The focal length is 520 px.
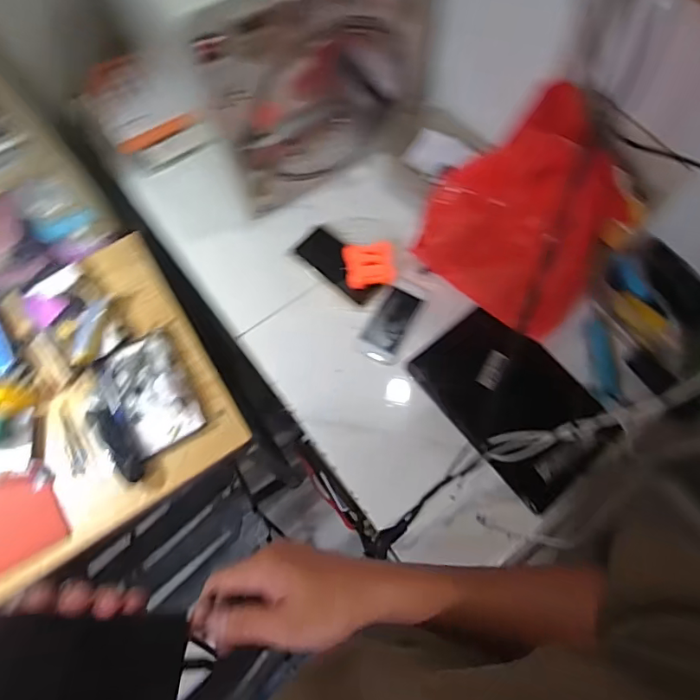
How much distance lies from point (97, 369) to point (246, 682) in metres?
0.520

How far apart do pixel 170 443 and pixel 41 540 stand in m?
0.220

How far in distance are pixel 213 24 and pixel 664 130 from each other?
1.782 feet

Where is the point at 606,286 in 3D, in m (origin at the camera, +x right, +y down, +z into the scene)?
(0.382, -0.095, 0.729)

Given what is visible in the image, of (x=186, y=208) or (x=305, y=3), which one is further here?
(x=186, y=208)

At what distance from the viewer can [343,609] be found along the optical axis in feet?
1.229

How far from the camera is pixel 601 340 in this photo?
741mm

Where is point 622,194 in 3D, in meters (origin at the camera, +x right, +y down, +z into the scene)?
(0.354, -0.203, 0.630)

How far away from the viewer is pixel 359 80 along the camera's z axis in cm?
74.7

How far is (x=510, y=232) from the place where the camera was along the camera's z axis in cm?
71.0

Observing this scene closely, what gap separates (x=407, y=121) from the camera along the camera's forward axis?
86.0 centimetres

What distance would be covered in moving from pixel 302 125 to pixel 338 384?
1.235 ft

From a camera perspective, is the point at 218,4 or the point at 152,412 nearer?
the point at 218,4

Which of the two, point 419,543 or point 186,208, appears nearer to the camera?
point 419,543

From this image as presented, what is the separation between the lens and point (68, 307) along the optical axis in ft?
3.000

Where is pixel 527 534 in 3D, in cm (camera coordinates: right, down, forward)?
(23.6, 24.0, 67.5)

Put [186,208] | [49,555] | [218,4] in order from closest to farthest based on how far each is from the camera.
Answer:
[218,4] → [49,555] → [186,208]

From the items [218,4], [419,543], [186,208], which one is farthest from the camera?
[186,208]

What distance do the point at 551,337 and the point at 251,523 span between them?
2.157 feet

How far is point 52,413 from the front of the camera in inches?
33.69

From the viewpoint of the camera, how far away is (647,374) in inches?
28.10

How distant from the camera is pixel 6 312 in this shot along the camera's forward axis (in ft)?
2.988

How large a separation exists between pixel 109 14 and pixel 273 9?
38.6 centimetres
